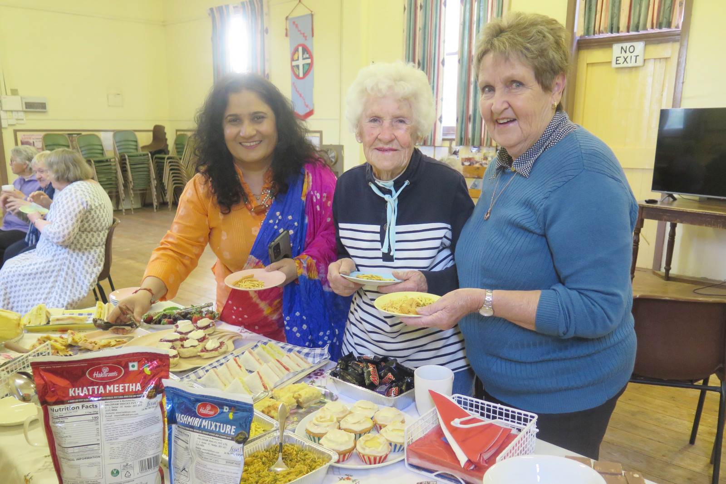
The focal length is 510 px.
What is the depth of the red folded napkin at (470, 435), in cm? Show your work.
Edge pixels: (429, 391), (510, 432)
Physical size ≈ 19.5 cm
Apparent size = √((510 − 429)² + (432 − 391)²) = 91 px
Distance from the camera = focal length × physical size ÷ apparent size = 510 × 19.5 ÷ 91 = 109.3 cm
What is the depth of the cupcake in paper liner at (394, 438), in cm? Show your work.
Edge pixels: (395, 420), (395, 452)
Physical size ≈ 7.2 cm
Apparent size = 452 − 420 = 32 px
Distance from the camera = focal length × physical size ÷ apparent size = 510 × 7.2 ÷ 32 = 114.8 cm
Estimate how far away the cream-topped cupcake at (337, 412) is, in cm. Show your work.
Edge pixels: (326, 403), (345, 416)
Physical size ≈ 5.7 cm
Apparent size = √((345 − 326)² + (416 − 403)²) = 23 px
Distance from the camera = focal length × physical size ÷ apparent size = 510 × 5.7 ÷ 23 = 126.4 cm
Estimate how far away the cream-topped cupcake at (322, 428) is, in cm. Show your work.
Edge pixels: (308, 437), (335, 417)
Physical size ≈ 8.0 cm
Apparent size = √((335 − 308)² + (437 − 417)²) = 34 px
Distance from the camera = focal length × physical size ÷ apparent size = 510 × 8.0 ÷ 34 = 120.0 cm
